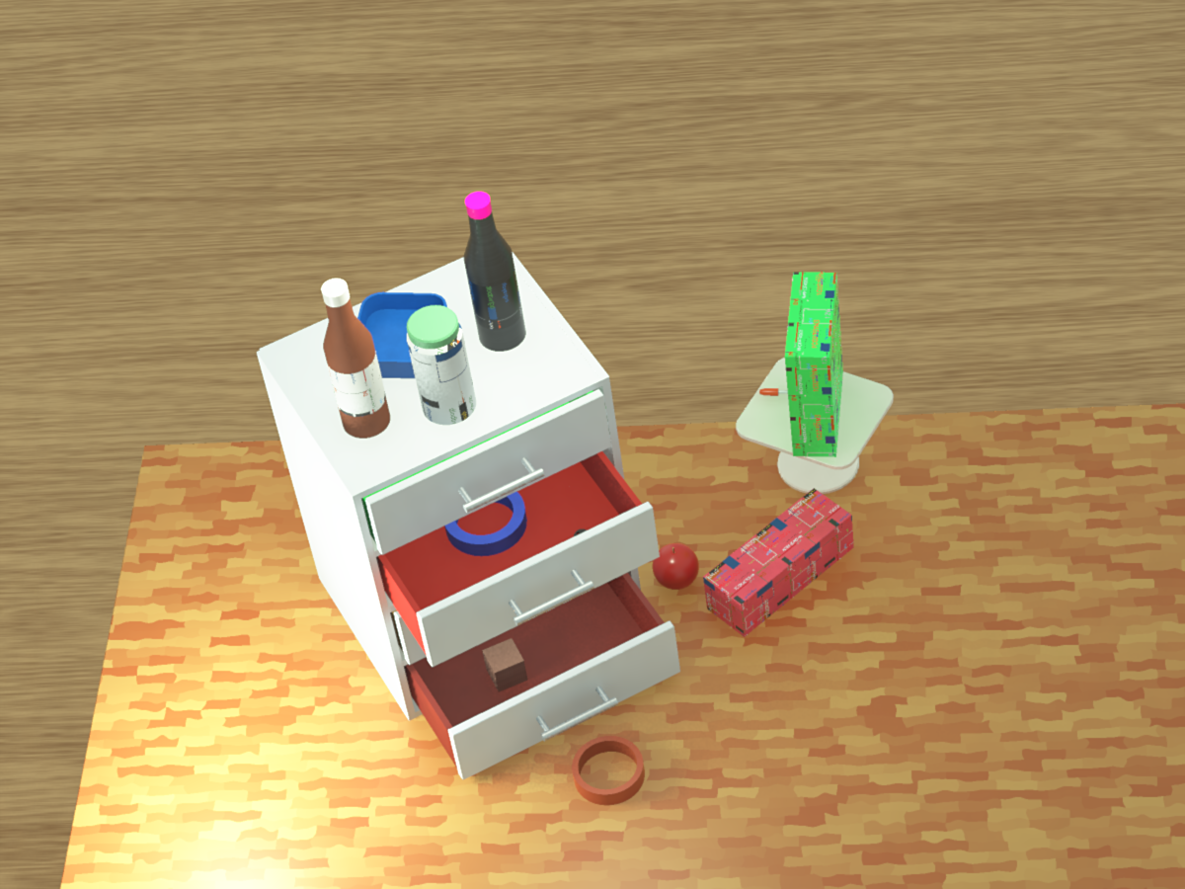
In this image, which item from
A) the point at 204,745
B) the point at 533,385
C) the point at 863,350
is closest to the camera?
the point at 533,385

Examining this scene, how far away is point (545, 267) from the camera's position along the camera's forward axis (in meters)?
5.432

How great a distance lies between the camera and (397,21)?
19.535 feet

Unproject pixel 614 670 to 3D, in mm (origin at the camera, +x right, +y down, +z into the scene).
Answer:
(29, 290, 3758)

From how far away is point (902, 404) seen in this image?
16.764ft

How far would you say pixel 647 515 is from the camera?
361.1 centimetres

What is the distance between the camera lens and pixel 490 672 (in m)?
3.840

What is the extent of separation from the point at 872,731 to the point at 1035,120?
211.4 centimetres

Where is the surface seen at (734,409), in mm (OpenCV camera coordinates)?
(249, -62, 5144)

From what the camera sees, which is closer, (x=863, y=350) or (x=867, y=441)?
(x=867, y=441)

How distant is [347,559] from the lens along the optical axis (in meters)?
3.736

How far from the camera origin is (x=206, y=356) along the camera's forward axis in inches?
211.47

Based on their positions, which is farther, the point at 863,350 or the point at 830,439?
the point at 863,350

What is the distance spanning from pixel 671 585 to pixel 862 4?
88.32 inches

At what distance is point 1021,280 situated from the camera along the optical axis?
5.280m

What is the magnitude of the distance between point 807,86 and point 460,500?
2.311 meters

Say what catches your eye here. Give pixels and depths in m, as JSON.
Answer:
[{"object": "bottle", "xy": [492, 280], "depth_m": 3.546}, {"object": "jar", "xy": [440, 364], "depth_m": 3.479}]

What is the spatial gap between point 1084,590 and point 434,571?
0.867 meters
